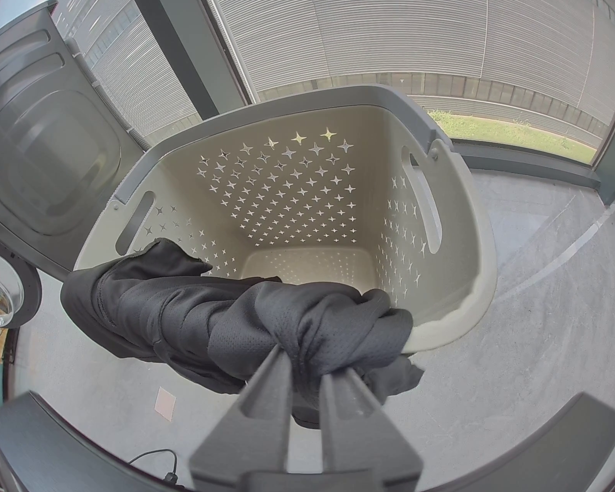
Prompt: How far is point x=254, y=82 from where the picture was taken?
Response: roughly 49.5 cm

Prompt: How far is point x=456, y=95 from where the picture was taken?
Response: roughly 41.2 cm

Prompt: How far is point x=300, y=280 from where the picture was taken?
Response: roughly 47.1 cm

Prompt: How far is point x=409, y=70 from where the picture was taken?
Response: roughly 39.6 cm

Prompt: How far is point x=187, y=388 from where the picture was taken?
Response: roughly 39.4 cm

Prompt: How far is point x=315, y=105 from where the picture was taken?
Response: roughly 21.0 cm

